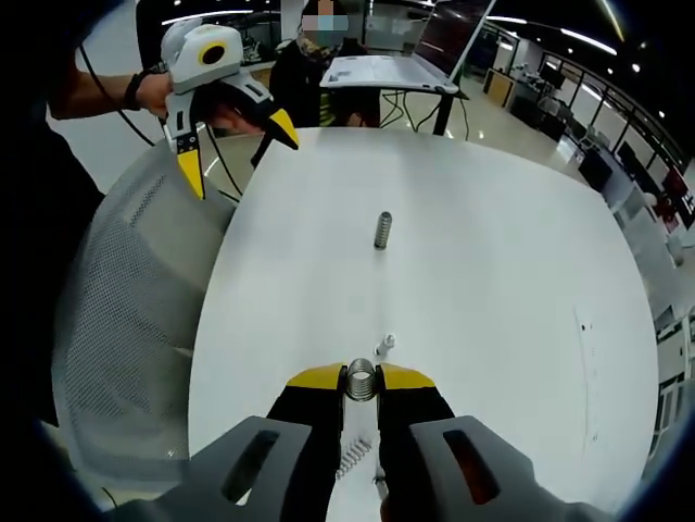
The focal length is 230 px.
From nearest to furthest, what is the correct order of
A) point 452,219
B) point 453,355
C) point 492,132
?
point 453,355 < point 452,219 < point 492,132

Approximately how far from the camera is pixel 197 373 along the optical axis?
199mm

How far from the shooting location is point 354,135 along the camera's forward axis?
1.475 ft

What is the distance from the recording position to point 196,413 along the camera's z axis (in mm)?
174

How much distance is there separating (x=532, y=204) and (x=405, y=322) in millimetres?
395

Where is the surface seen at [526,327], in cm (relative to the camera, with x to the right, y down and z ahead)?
(23.0, 8.4, 24.1)

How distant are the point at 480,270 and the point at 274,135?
0.303 metres

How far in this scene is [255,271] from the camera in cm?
27.1

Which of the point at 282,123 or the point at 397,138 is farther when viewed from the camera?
the point at 397,138

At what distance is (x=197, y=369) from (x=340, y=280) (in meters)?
0.209

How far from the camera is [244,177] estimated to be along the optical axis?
5.099ft

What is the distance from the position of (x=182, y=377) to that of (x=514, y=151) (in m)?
3.243

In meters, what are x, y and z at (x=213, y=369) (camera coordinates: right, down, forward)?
(-0.162, 0.117, 0.205)

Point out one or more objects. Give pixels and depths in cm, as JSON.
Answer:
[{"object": "spring", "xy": [361, 380], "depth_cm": 11.3}]

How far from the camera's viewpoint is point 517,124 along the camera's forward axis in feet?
9.037

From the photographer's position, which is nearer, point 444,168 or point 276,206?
point 276,206

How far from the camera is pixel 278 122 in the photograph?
0.618ft

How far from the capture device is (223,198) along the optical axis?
31.5 cm
